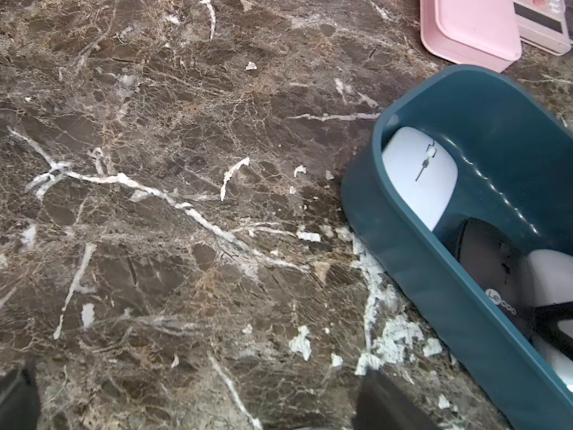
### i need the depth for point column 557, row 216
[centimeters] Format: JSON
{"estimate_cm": 34.2}

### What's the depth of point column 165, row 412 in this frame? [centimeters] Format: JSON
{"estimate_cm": 20.4}

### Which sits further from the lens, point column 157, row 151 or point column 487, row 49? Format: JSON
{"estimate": "point column 487, row 49"}

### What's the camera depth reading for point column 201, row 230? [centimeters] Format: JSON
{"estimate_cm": 24.9}

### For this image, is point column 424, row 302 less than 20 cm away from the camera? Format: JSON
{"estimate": false}

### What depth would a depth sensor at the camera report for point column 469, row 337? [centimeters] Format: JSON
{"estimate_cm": 25.8}

